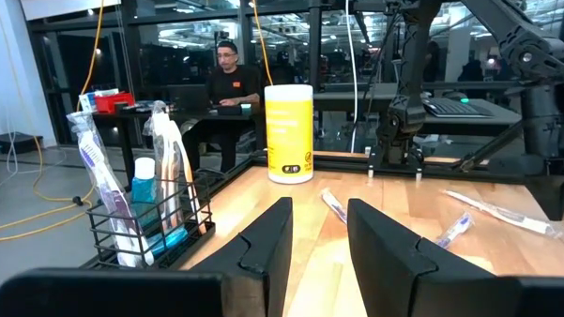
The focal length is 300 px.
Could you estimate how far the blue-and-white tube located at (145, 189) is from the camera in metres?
Depth: 0.4 meters.

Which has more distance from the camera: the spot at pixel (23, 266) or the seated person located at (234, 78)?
The seated person located at (234, 78), by depth.

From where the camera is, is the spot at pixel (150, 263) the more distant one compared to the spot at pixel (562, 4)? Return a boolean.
false

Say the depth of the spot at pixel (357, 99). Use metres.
The spot at pixel (357, 99) sits about 1.1 meters away.

